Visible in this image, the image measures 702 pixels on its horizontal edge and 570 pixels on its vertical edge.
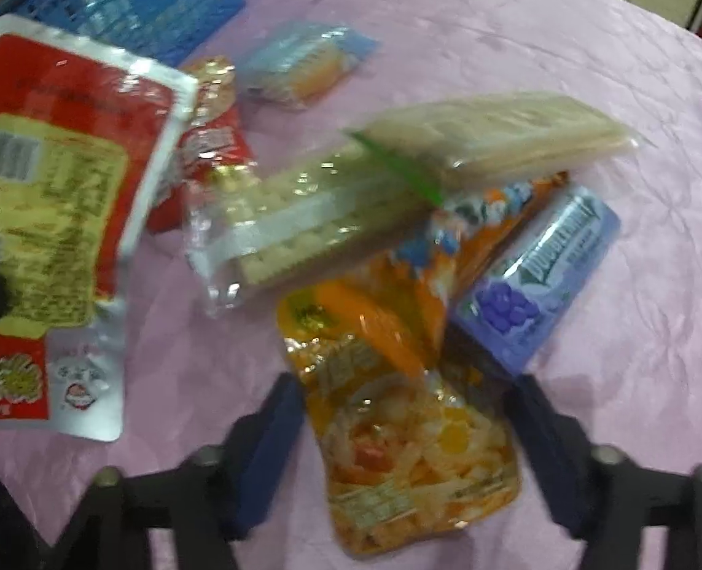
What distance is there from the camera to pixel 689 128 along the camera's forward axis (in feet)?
0.500

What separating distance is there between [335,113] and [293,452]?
0.154 m

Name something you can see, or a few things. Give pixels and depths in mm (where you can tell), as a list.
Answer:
- cracker pack [497,131]
- yellow-orange snack pouch [411,419]: 103 mm
- purple gum pack [534,284]
- clear biscuit pack [312,223]

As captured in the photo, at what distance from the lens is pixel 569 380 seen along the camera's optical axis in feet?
0.372

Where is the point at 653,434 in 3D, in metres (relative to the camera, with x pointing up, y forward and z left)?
(-0.058, 0.099, -0.110)

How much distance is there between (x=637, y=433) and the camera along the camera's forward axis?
0.100m

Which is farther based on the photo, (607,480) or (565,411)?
(565,411)

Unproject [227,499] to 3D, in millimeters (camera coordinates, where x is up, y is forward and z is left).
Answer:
(-45, 69, 28)

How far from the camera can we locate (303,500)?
0.363ft

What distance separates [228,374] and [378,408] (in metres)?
0.059

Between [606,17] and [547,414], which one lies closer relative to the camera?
[547,414]

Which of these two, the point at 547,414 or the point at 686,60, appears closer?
the point at 547,414

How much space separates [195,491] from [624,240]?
17.6cm

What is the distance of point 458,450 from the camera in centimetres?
9.9

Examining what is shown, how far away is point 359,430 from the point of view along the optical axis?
10.6cm

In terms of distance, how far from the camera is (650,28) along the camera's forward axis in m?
0.204

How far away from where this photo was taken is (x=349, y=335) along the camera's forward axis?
108 mm

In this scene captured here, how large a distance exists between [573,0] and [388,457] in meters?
0.380
